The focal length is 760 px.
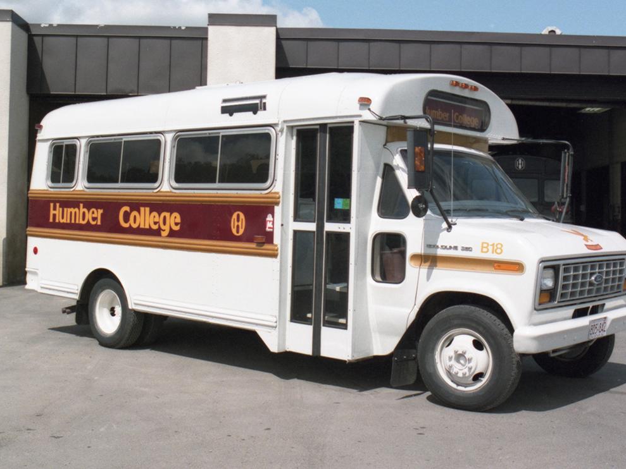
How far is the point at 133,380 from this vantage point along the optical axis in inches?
289

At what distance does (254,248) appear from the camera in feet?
24.0

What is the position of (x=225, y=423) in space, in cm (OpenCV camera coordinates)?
(-67, 145, 588)

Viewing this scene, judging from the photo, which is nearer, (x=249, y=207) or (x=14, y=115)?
(x=249, y=207)

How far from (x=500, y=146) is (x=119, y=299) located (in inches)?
186

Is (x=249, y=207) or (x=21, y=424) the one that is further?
(x=249, y=207)

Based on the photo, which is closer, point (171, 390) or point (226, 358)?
point (171, 390)

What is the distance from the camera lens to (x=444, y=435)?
18.1ft

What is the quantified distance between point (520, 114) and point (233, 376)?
15971mm

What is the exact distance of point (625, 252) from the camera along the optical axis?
21.9 ft

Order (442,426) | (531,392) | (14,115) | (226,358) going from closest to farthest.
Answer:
(442,426), (531,392), (226,358), (14,115)

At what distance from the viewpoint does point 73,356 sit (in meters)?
8.55

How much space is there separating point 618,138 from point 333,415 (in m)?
15.9

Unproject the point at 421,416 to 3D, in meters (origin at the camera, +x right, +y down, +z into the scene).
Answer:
(0.86, 1.45, 6.03)

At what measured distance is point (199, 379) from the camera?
7.42 meters

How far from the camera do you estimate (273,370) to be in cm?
778

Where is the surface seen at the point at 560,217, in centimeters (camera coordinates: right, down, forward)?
(250, -18, 762)

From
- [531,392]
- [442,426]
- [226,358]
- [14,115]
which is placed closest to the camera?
[442,426]

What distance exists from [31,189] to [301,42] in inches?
285

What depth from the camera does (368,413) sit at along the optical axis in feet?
20.2

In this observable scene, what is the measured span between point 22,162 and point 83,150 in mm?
7151

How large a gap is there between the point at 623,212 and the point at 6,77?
14.4 meters

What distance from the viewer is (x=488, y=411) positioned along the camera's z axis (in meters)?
6.13
